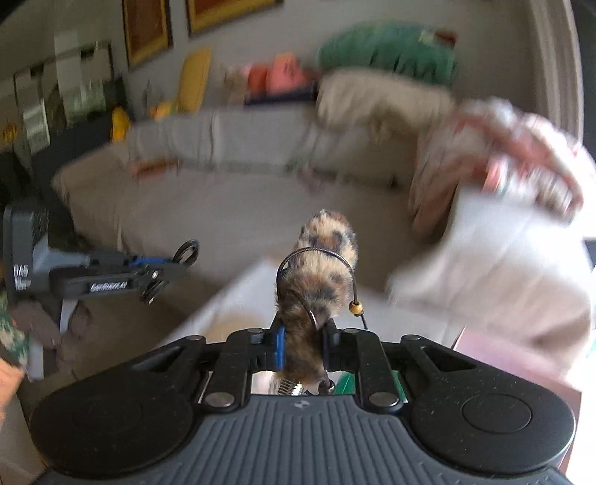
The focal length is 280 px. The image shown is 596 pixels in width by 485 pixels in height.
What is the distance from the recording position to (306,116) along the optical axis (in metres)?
0.949

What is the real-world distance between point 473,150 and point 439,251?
293 millimetres

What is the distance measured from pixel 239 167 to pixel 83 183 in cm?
137.1

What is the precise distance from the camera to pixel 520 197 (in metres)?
0.348

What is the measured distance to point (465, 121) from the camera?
1.502ft

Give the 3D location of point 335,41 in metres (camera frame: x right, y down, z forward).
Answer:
(0.111, -0.745, 0.753)

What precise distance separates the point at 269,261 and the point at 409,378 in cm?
45.1

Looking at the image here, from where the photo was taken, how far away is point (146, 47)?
1.389 metres

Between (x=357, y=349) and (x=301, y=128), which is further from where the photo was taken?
(x=301, y=128)

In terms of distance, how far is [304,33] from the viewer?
3.089 feet

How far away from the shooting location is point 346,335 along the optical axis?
0.097 meters

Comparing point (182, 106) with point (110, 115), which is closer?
point (182, 106)

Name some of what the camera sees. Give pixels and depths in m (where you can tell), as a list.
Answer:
- beige cushion [376, 100]: 0.733 m
- green cushion [391, 52]: 0.652 m
- spotted fur charm [320, 276]
- sofa [209, 208]: 0.885 m

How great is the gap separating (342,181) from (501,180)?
631 millimetres

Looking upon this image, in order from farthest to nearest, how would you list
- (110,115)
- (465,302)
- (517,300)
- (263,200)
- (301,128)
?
(110,115)
(301,128)
(263,200)
(465,302)
(517,300)

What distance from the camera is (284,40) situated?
1.005 m

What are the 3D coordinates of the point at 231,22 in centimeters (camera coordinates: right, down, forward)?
(-38.4, -124.1, 105.6)

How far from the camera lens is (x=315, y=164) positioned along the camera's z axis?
102.3cm
